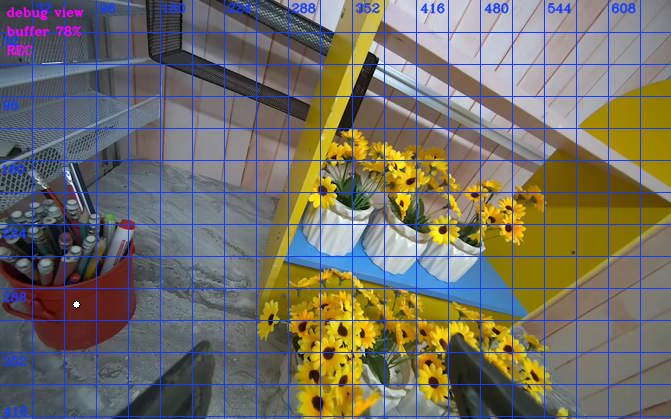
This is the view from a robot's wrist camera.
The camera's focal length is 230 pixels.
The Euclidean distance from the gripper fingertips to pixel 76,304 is 29.3 centimetres.
